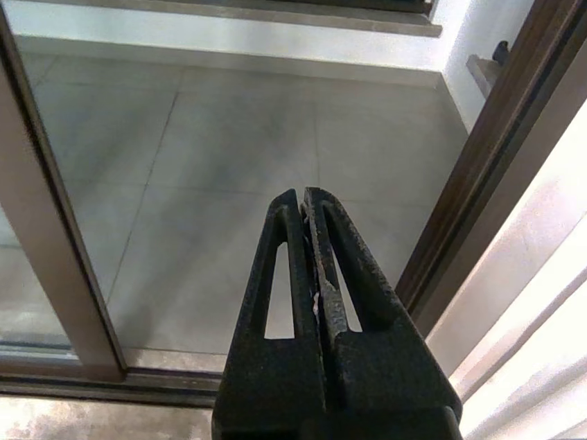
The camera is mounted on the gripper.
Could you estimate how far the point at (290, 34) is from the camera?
roughly 1.987 m
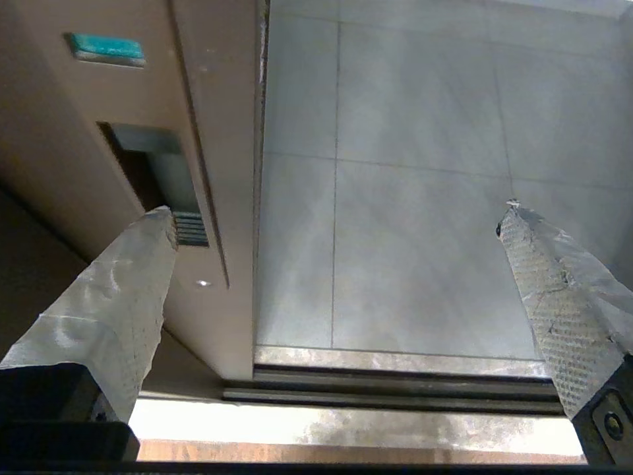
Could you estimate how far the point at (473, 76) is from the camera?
roughly 1.623 m
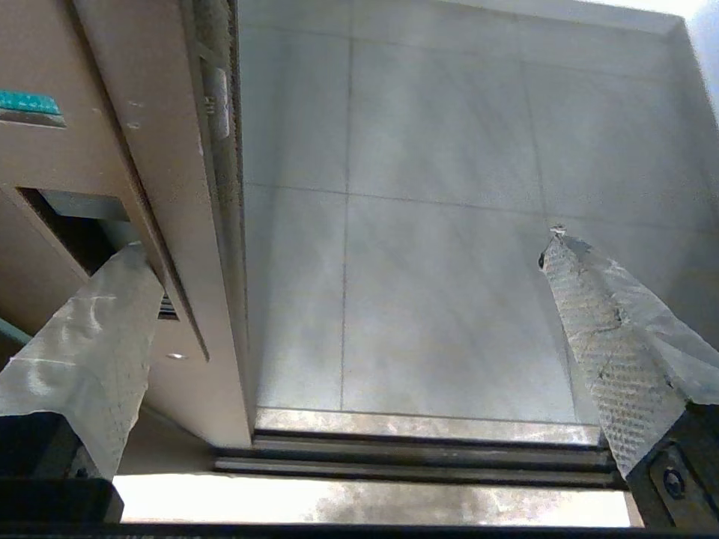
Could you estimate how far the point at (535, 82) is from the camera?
roughly 1.703 m
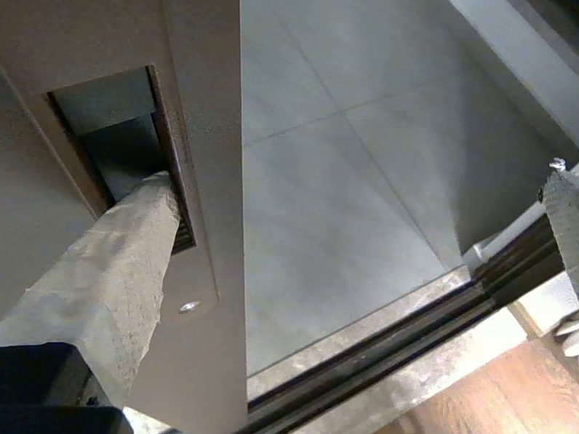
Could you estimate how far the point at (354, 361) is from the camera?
roughly 1.175 m
